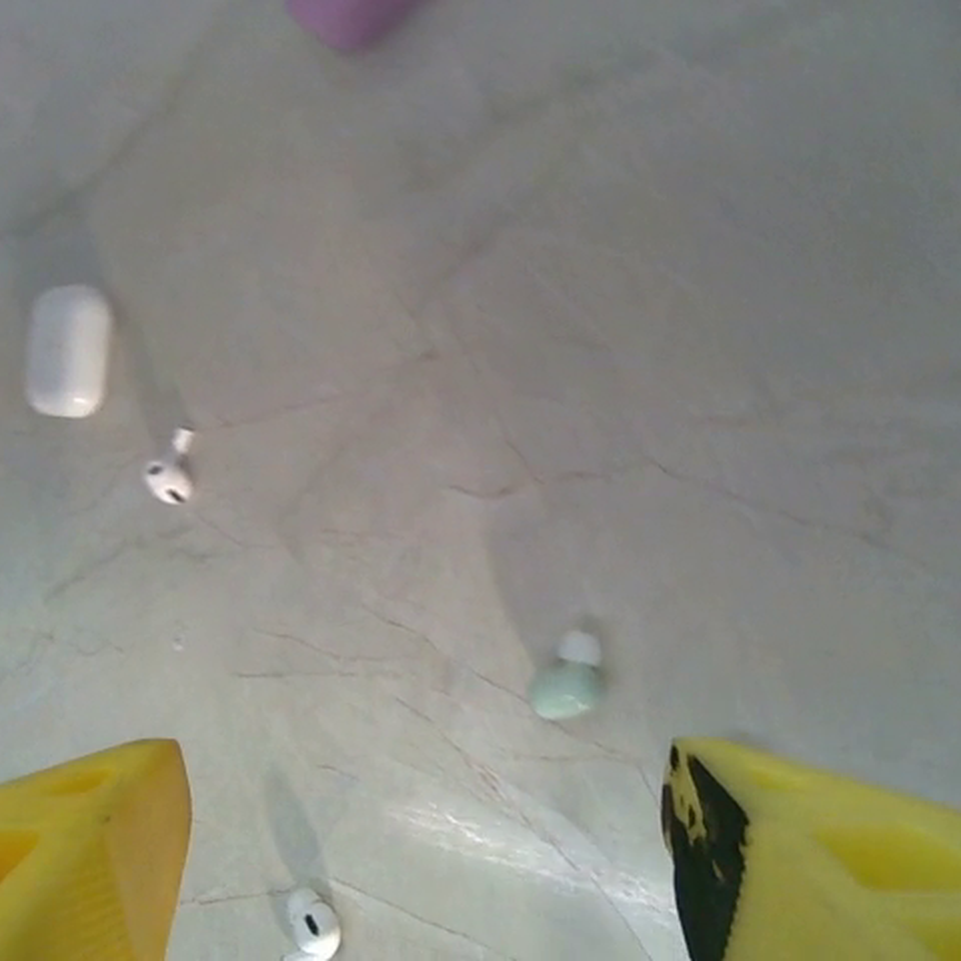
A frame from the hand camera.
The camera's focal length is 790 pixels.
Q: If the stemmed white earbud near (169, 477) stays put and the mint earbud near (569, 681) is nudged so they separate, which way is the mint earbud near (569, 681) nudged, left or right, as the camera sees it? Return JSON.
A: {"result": "right"}
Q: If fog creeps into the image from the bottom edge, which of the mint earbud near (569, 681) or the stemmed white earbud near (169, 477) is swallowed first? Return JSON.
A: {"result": "the mint earbud"}
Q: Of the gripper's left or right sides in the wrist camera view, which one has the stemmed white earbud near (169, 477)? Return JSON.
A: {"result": "left"}
